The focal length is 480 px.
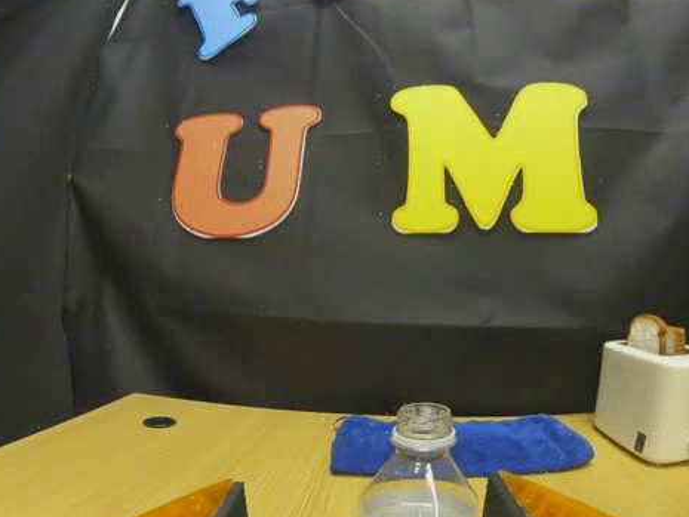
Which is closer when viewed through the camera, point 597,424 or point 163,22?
point 597,424

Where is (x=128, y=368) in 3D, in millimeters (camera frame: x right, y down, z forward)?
(-405, 225, 795)

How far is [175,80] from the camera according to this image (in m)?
0.898

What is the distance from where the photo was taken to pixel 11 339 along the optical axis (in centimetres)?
68.2

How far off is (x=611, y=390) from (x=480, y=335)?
0.691ft

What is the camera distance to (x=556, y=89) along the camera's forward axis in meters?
0.680

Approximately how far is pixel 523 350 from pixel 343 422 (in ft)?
0.950

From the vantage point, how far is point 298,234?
0.747 meters

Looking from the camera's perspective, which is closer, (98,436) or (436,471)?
(436,471)

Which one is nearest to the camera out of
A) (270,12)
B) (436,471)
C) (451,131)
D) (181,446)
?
(436,471)

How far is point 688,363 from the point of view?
1.327 feet

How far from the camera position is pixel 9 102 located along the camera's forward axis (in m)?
0.724

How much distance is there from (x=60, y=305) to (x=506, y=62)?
3.064 ft

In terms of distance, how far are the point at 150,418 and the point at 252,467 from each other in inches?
9.29

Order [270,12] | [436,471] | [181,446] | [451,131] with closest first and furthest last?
[436,471] → [181,446] → [451,131] → [270,12]

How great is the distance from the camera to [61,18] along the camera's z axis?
0.819 metres

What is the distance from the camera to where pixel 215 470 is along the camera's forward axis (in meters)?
0.457

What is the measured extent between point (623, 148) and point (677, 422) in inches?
18.79

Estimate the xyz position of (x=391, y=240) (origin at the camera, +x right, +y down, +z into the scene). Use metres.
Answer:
(0.071, -0.031, 0.708)

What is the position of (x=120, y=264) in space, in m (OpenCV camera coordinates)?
(-0.413, 0.007, 0.807)

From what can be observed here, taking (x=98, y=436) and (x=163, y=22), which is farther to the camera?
(x=163, y=22)

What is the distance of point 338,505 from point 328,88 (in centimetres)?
73.0

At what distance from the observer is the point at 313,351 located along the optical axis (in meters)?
0.714
